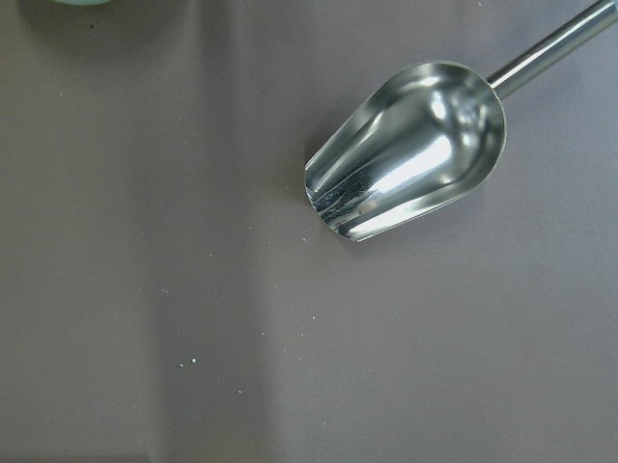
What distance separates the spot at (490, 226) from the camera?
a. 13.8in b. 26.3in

a

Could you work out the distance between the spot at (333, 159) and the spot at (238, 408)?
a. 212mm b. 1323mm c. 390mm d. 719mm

a

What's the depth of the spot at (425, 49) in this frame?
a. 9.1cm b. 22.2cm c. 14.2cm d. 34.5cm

d

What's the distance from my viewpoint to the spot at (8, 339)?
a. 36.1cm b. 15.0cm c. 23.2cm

a

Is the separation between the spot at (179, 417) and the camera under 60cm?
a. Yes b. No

a

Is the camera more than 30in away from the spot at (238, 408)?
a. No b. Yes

a

